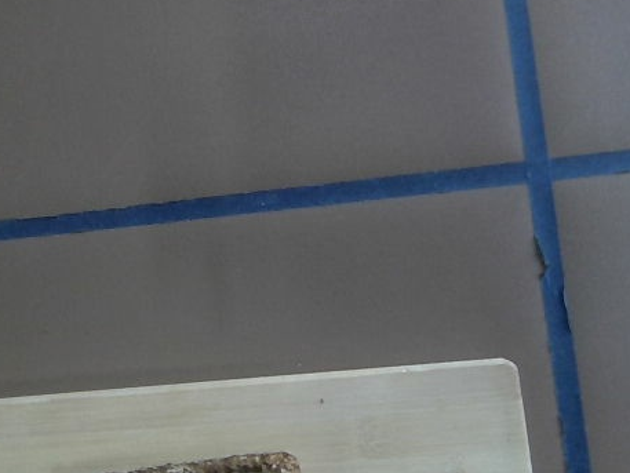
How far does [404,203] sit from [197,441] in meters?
0.138

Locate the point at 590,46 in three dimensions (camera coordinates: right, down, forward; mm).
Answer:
(123, -85, 288)

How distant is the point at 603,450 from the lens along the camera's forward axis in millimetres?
274

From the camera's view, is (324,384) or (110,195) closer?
(324,384)

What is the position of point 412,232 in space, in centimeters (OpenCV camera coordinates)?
(4.4, -0.2, 28.8)

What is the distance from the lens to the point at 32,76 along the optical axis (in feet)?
1.012

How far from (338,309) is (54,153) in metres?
0.156

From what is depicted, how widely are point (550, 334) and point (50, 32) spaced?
0.901ft

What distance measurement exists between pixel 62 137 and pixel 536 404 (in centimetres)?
25.0

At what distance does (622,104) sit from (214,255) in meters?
0.194

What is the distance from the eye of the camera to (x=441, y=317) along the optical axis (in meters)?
0.284

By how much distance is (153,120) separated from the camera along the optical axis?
0.302 meters

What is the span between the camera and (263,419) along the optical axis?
0.272 metres

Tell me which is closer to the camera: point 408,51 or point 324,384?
point 324,384

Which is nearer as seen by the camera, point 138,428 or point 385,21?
point 138,428

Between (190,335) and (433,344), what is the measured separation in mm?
109

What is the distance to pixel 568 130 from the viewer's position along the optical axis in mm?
286

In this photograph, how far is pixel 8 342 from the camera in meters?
0.298

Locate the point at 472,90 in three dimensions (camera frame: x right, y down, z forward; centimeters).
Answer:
(7.1, -6.6, 29.1)

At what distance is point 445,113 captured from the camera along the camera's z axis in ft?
0.954

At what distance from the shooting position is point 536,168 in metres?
0.286
